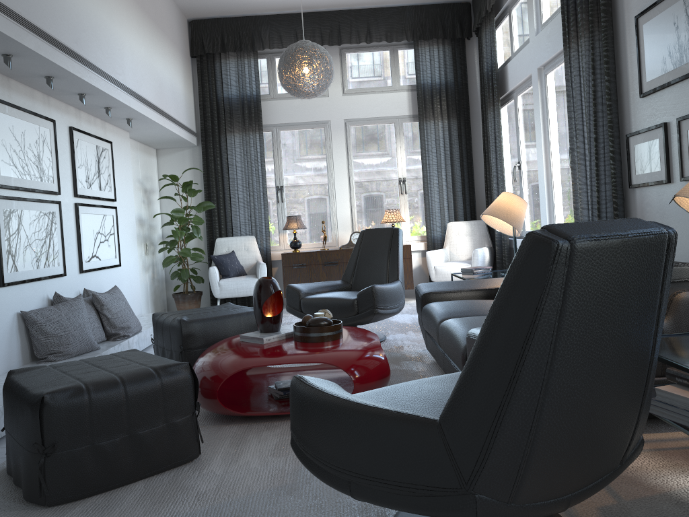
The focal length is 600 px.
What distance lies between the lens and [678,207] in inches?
123

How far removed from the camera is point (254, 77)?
677 centimetres

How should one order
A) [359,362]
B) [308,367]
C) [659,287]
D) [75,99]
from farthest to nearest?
[75,99], [308,367], [359,362], [659,287]

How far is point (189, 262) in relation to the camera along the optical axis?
6.88 m

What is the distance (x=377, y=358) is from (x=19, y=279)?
7.46 ft

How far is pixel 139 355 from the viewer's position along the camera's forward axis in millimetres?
2482

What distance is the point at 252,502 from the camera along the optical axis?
1.86 meters

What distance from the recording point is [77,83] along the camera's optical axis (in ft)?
12.6

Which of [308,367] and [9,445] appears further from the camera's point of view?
[308,367]

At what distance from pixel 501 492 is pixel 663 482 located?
3.05 feet

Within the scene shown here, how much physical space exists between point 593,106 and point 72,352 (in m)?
3.60

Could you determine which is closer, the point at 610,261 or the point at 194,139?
the point at 610,261

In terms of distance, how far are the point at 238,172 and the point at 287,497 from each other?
17.0 ft

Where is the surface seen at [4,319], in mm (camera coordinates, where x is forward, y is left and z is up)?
(3397, 1938, -483)

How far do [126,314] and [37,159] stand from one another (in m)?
1.24

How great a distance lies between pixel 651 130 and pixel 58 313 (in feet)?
12.0

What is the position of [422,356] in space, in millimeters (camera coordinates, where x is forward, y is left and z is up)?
(3731, -491, -762)

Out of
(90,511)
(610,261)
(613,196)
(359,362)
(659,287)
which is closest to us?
(610,261)

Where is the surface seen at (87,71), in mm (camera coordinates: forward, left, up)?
(3840, 1658, 1049)

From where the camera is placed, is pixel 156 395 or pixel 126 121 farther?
pixel 126 121

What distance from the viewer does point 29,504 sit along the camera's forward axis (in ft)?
6.43

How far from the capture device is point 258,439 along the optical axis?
2.42m

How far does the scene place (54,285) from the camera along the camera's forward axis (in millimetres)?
4010
